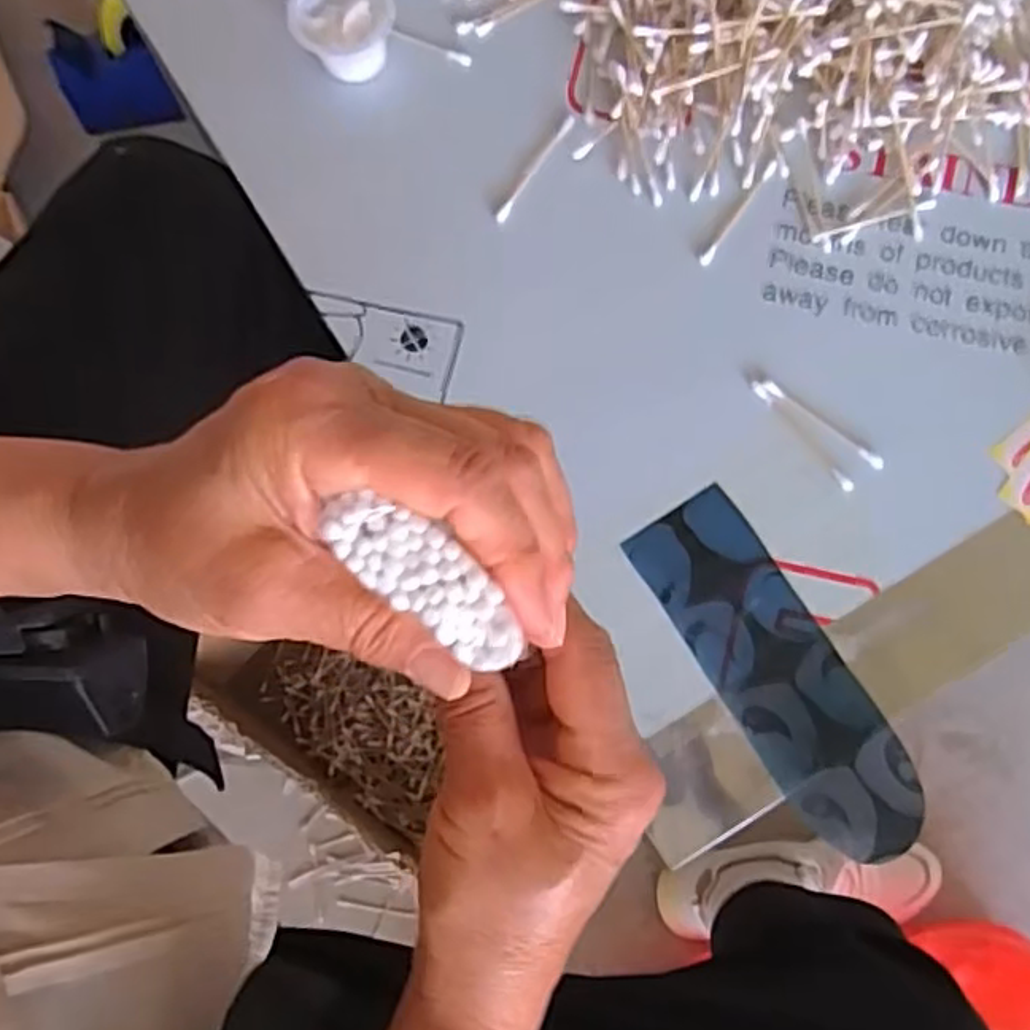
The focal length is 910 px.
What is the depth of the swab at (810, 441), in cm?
46.0
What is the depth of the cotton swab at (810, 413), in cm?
46.2
